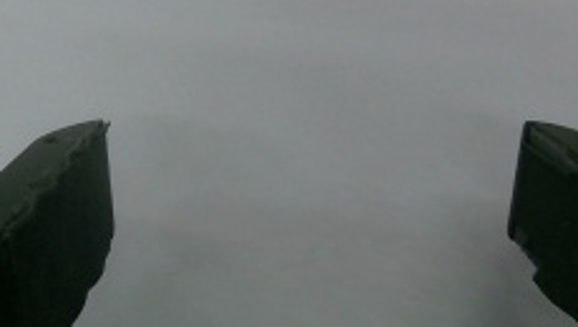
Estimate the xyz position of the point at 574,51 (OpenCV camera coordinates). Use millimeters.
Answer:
(73, -29, 141)

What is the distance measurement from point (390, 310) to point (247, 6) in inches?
3.47

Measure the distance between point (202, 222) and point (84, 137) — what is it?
5.0 cm

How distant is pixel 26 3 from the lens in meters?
0.157

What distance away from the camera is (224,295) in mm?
129

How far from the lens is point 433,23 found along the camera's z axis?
0.480 ft

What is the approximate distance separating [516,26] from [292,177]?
72mm

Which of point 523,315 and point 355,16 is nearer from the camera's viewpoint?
point 523,315

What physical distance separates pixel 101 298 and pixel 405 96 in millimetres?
89

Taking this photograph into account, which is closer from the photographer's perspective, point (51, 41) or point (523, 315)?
point (523, 315)

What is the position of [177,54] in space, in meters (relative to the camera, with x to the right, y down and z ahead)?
(-0.031, -0.030, 0.148)

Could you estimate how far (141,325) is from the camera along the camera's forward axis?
0.418ft

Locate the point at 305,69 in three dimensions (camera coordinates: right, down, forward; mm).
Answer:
(4, -25, 145)

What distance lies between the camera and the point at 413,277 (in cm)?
12.8

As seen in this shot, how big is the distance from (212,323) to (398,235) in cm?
4.7

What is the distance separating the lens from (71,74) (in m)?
0.149

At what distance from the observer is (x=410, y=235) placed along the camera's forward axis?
0.131m

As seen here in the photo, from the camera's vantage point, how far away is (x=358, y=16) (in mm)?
148

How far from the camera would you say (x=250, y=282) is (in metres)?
0.129
